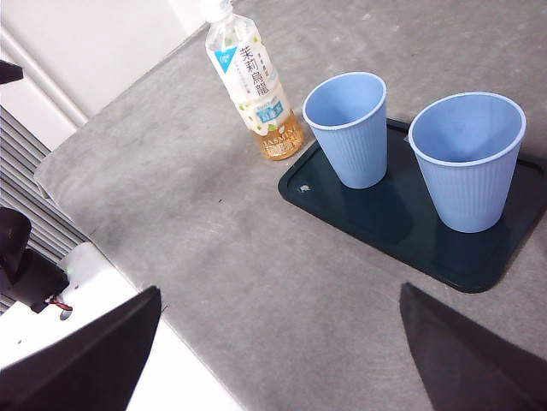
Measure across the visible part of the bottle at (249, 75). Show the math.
Real size ~ 5.7 cm
Opposite edges: (226, 87), (272, 65)
Size in pixels = sqrt((272 - 226)**2 + (87 - 65)**2) = 51 px
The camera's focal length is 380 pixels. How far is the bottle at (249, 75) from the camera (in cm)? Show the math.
Depth = focal length * real size / size in pixels = 380 * 5.7 / 51 = 42.5 cm
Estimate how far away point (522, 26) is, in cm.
51.5
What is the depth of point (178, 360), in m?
0.39
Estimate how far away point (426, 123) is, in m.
0.34
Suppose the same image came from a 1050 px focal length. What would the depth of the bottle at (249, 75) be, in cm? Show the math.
Depth = focal length * real size / size in pixels = 1050 * 5.7 / 51 = 117.4 cm
